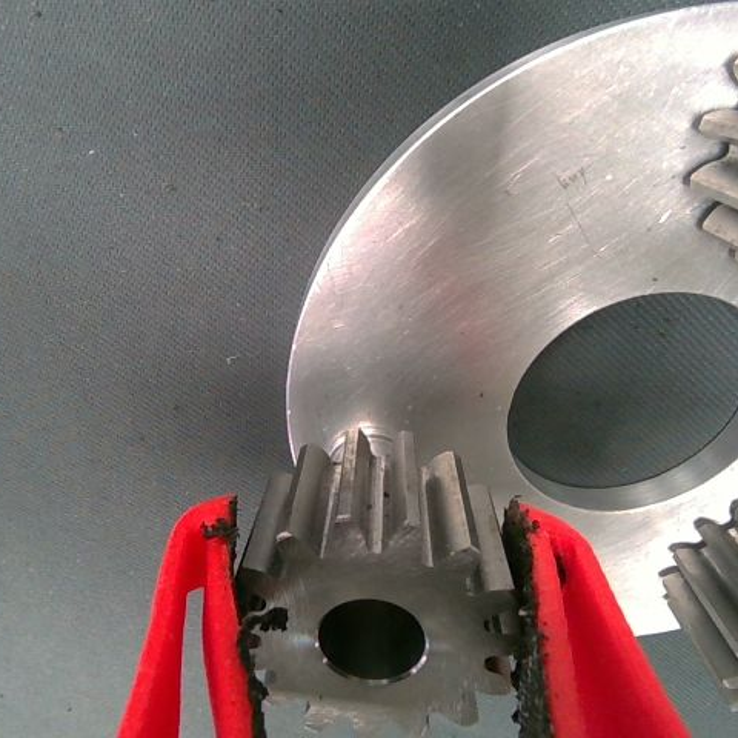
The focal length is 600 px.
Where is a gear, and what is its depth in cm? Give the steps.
Pixel: (380, 608)
Edges: (239, 582), (511, 582)
Size in the image = 511 - 239 = 272 px
Physical size: about 3.6 cm
Depth = focal length * physical size / size in the image = 600 * 3.6 / 272 = 7.9 cm
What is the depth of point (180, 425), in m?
0.132
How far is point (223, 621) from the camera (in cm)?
7.3
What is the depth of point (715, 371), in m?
0.120
